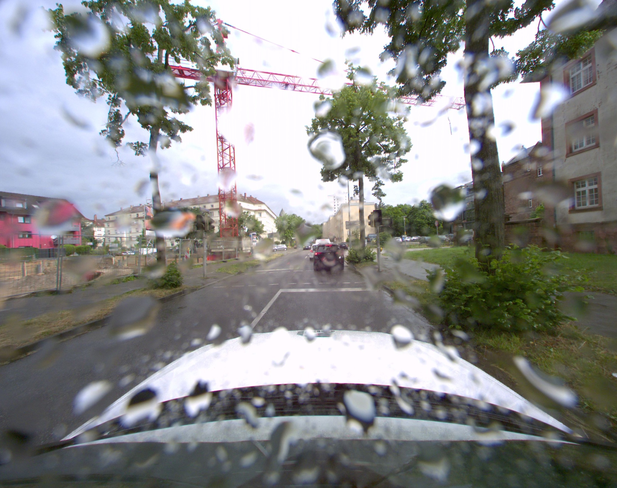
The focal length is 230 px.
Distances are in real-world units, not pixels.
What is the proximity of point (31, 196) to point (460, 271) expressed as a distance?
3028 inches

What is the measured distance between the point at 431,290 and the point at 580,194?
18171mm

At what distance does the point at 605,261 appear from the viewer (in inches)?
310

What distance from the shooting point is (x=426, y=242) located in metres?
43.1

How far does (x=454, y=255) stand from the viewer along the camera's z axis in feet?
13.7

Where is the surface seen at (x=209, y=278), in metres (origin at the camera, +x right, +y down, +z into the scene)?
(-5.07, 1.75, 11.29)

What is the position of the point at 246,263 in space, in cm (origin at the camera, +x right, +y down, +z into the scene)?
(-532, 165, 1865)

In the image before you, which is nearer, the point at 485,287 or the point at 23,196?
the point at 485,287

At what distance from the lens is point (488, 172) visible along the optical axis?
390cm

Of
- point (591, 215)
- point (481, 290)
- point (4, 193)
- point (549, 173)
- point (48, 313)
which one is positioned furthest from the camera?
point (4, 193)

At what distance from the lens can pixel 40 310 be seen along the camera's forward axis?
578 cm

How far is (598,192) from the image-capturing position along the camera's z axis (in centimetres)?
1236

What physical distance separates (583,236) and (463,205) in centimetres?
6919

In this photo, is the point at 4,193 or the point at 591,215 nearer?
the point at 591,215

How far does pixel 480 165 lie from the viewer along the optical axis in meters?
3.97

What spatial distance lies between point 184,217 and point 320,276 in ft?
148

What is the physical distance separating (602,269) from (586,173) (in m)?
10.1

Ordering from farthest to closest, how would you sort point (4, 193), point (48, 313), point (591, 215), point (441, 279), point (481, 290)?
point (4, 193), point (591, 215), point (48, 313), point (441, 279), point (481, 290)

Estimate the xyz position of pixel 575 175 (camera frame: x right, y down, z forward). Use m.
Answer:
(15.27, -3.85, 13.41)

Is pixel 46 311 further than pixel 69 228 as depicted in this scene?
No

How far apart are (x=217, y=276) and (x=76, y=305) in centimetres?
650

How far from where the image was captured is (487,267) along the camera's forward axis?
3800 mm

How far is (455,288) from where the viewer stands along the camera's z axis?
4.31 meters
